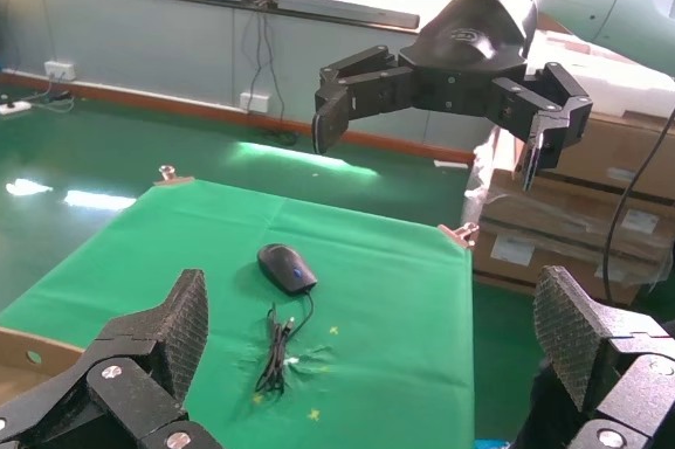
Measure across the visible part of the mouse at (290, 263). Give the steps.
Physical size ≈ 5.9 cm
Endpoints: (273, 281), (300, 254)
Size in pixels = √((300 − 273)² + (281 − 254)²) = 38 px
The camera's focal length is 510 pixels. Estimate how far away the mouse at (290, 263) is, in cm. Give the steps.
Depth = focal length × physical size / size in pixels = 510 × 5.9 / 38 = 79.2 cm
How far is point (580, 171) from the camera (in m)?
1.63
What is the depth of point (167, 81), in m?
3.02
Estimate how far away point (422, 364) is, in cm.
63.1
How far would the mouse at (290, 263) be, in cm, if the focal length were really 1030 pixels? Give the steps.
Depth = focal length × physical size / size in pixels = 1030 × 5.9 / 38 = 159.9 cm
